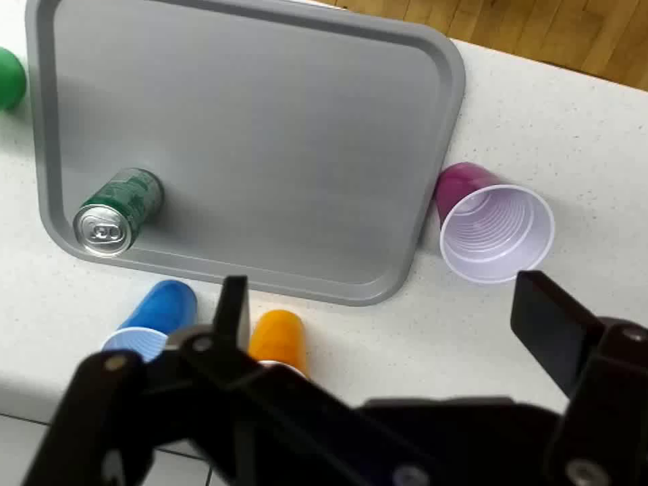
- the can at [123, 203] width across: 5.3cm
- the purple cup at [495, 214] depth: 49.5cm
